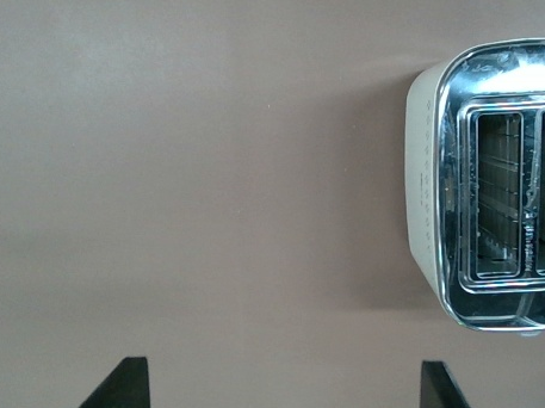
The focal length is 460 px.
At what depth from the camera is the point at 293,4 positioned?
526 millimetres

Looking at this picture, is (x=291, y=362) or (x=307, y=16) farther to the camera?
(x=291, y=362)

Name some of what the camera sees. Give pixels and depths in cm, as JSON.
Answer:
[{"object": "toaster", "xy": [531, 183], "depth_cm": 37.0}]

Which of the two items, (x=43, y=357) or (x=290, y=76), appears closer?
(x=290, y=76)

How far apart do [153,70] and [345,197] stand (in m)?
0.273

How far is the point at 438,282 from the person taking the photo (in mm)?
394

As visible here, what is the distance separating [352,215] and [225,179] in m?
0.161

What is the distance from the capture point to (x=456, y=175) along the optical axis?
37.0 cm

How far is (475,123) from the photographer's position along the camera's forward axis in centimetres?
35.7

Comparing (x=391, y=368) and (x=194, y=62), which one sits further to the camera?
(x=391, y=368)

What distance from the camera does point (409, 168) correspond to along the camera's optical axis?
0.493 meters

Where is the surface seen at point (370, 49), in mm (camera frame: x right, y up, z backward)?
(114, 179, -525)

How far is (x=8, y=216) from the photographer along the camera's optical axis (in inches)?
24.08

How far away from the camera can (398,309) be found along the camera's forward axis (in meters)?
0.579

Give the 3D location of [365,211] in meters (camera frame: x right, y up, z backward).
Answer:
(0.115, -0.010, -0.561)

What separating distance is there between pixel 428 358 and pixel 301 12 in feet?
1.510

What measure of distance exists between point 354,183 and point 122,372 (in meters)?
0.446

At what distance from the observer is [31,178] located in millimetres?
599
